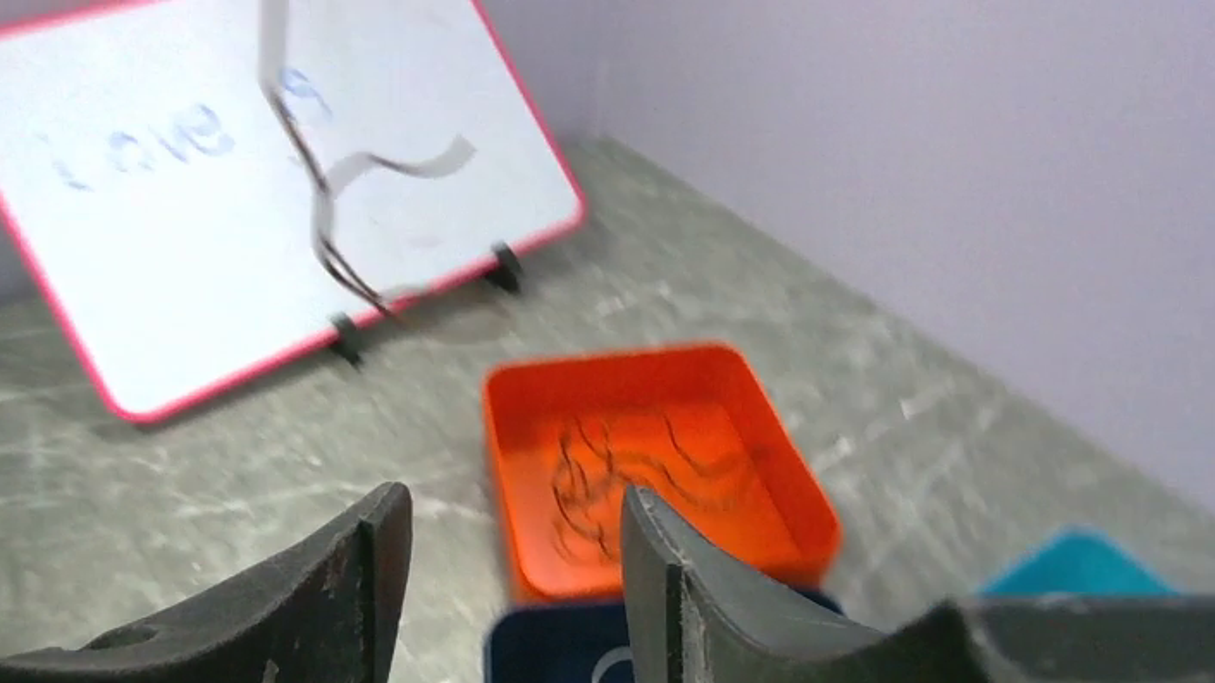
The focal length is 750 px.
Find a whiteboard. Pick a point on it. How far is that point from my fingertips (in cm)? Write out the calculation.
Where the fingertips would meet: pixel (514, 503), depth ~ 14.9 cm
Whiteboard: pixel (147, 274), depth ~ 53.8 cm
Forward = object depth - fingertip depth = 53.8 - 14.9 = 38.9 cm
Right of the fingertips ~ -28.2 cm
Down from the fingertips ~ -11.7 cm
Total distance = sqrt(forward**2 + right**2 + down**2) = sqrt(38.9**2 + (-28.2)**2 + (-11.7)**2) = 49.5 cm
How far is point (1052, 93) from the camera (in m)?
0.499
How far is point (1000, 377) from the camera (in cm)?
59.9
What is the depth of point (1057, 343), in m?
0.554
